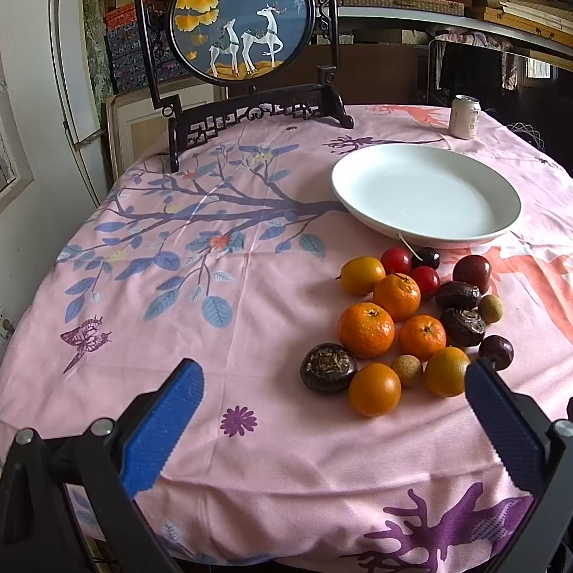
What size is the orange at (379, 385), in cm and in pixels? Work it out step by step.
Actual size ≈ 3.7 cm
Edge pixels: (355, 410), (394, 371)
Size in the image = sqrt((394 - 355)^2 + (410 - 371)^2) = 55 px
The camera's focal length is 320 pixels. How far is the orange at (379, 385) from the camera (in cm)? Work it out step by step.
Distance = focal length * actual size / size in the image = 320 * 3.7 / 55 = 21.5 cm
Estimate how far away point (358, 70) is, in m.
1.152
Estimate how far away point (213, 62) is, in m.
0.498
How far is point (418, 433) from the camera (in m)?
0.178
